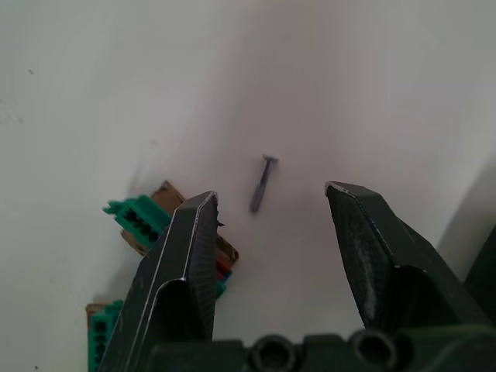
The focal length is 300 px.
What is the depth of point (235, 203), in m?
0.106
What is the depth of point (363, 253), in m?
0.075
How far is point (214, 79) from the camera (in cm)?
11.2
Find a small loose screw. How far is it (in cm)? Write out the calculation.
Pixel: (263, 182)
Edges: (249, 210), (271, 156)
Span in the image = sqrt((271 - 249)**2 + (210 - 156)**2) = 58 px
True span ~ 2.0 cm
Distance from the camera = focal length * true span / span in the image = 300 * 2.0 / 58 = 10.3 cm
